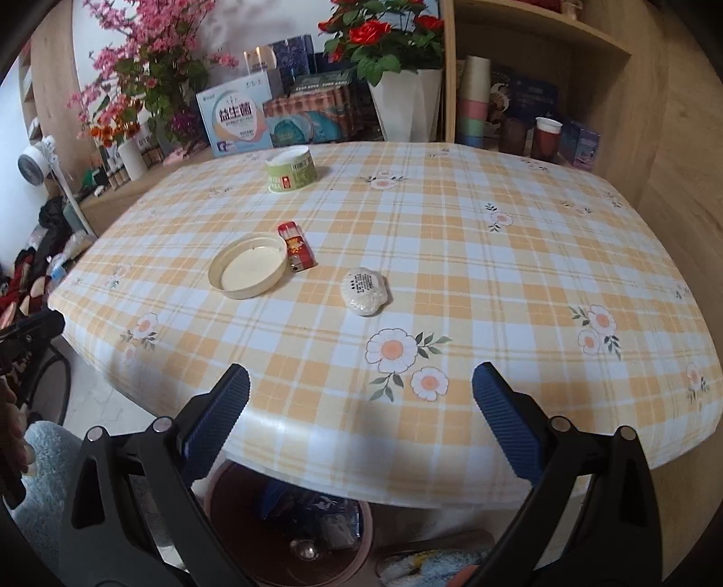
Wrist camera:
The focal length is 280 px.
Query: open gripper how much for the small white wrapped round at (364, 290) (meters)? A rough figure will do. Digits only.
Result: 0.04
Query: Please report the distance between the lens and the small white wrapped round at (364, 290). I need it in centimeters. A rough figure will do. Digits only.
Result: 23
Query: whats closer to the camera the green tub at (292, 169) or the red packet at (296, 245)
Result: red packet
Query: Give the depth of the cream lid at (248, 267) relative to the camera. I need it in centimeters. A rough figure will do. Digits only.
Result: 29
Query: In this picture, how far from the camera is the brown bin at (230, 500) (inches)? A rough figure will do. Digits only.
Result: 13
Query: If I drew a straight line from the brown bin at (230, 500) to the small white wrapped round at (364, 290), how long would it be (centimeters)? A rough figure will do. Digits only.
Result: 44
